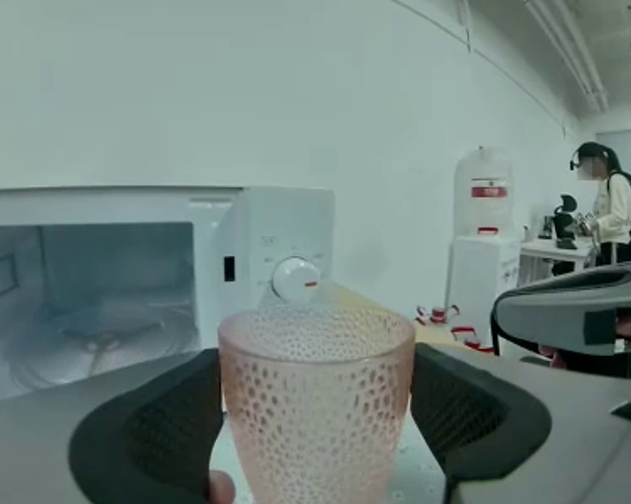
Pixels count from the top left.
Input: Tell me the distance between the point at (461, 294) and the pink textured plastic cup near (314, 415). Say it as you would aloud.
Output: fifty-nine inches
Input: Which of the point at (247, 253) or the pink textured plastic cup near (314, 415) is the shorter distance from the camera?
Output: the pink textured plastic cup near (314, 415)
Input: If I'm looking through this camera, how far away is the point at (478, 187)? Say it as you would aloud.
Output: forty-seven inches
Input: How far is the point at (461, 294) from me, looking through this camera? Say it as you would aloud.
Output: fifty-one inches
Input: I need to know which of the point at (402, 117) and the point at (520, 137) is farther from the camera.
Output: the point at (520, 137)
Input: From this vantage point, how far off is the point at (177, 275)? Say it as you would aloud.
Output: eight inches
Input: What's the straight distance from the point at (402, 117) over to the point at (426, 83)? Say it as you would aloud.
Output: twelve inches
